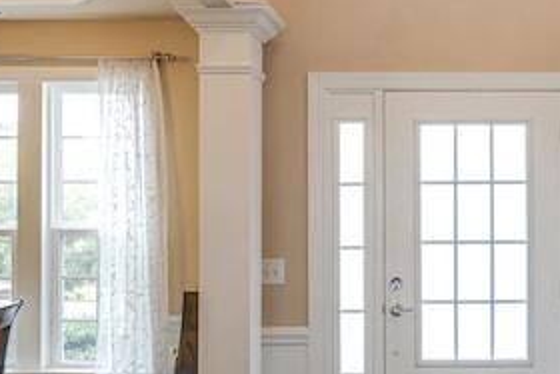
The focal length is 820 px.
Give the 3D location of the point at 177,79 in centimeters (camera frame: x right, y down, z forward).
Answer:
(-58, -61, 497)

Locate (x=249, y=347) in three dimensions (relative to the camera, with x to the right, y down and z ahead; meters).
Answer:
(-0.15, 0.77, 3.94)

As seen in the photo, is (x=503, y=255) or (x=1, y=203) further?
(x=1, y=203)

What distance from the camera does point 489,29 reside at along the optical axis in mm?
4255

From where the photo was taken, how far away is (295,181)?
14.3ft

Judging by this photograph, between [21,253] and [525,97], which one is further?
[21,253]

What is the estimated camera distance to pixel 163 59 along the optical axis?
495 cm

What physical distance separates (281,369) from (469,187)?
138 cm

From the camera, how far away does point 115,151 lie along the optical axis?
490 cm

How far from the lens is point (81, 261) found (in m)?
5.13

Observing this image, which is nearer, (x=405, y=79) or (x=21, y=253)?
(x=405, y=79)

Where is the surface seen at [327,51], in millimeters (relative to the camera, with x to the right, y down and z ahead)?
(255, -710, 4395)

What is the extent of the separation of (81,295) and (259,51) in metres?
1.93

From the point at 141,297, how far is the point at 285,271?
943 mm

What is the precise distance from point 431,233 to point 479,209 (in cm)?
28

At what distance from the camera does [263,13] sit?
4012mm

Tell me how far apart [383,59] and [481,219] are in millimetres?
986

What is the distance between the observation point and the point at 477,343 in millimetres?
4160

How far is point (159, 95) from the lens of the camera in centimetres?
490

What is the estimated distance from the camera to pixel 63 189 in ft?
17.0

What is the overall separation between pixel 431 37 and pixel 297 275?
143cm
